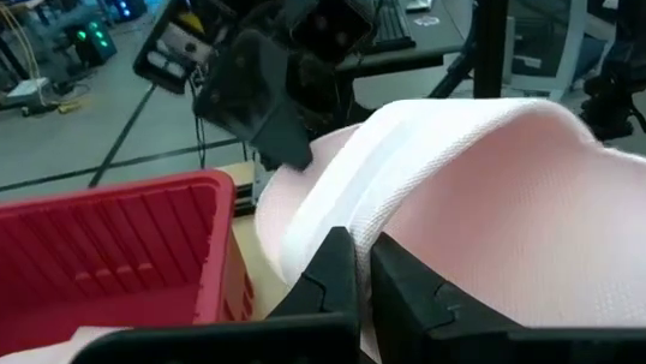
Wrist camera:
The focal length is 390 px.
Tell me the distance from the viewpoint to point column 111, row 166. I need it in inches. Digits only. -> 108.0
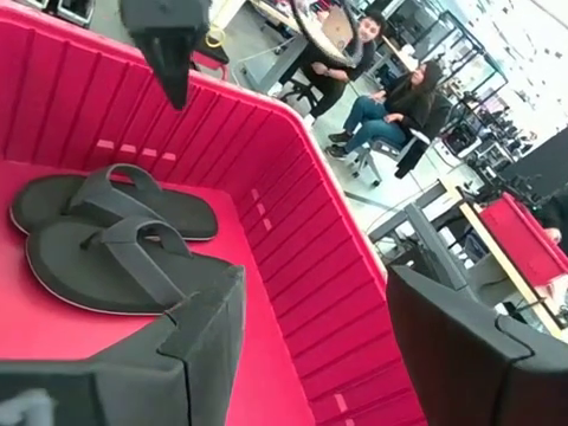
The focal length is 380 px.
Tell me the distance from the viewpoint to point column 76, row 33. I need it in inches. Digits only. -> 15.6
